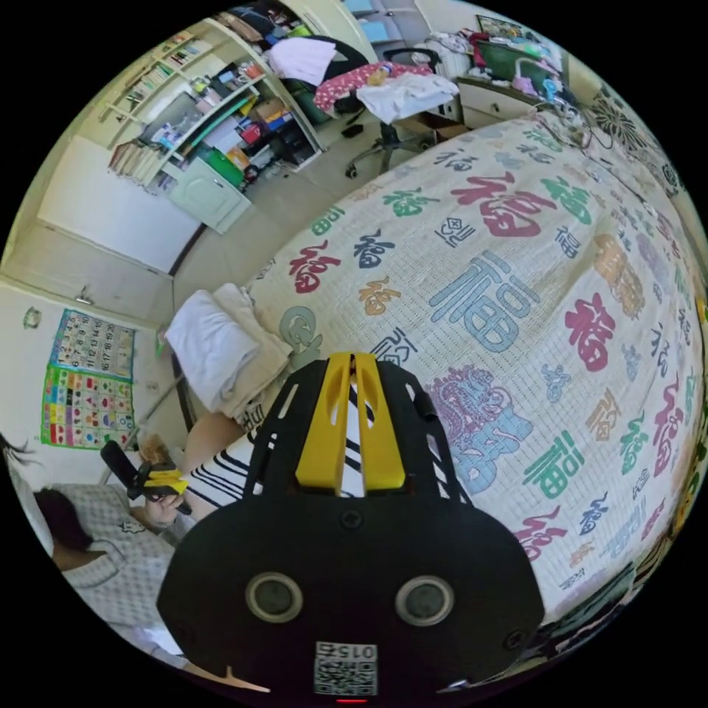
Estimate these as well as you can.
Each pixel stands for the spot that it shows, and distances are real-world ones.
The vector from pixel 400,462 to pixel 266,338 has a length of 39.4 centimeters.
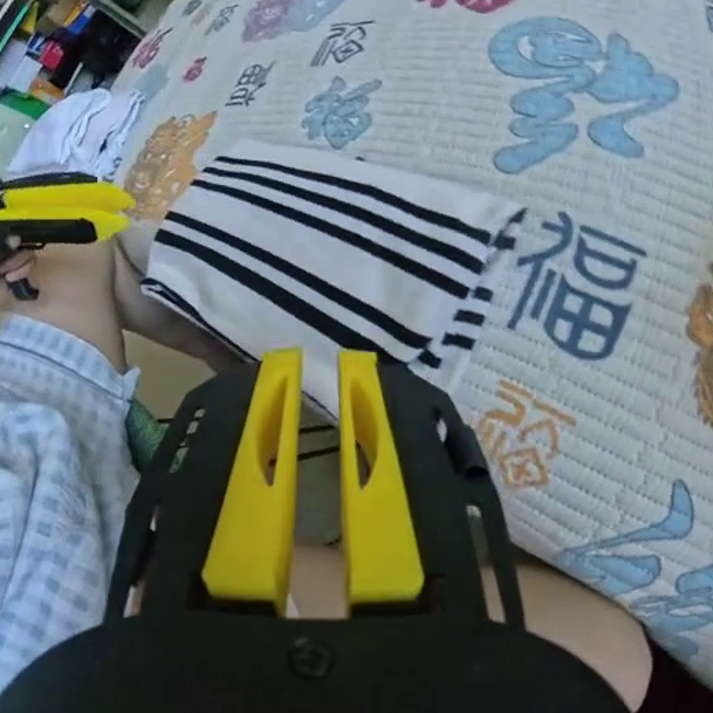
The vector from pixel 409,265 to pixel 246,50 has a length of 45.8 centimeters.
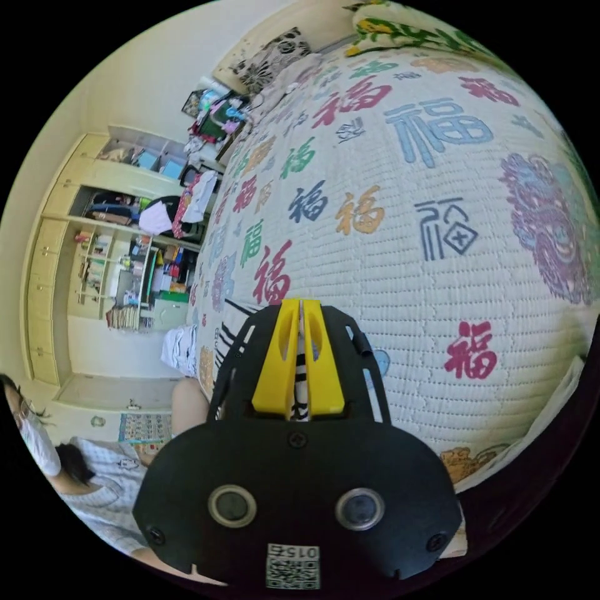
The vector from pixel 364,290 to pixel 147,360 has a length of 328.0 centimeters.
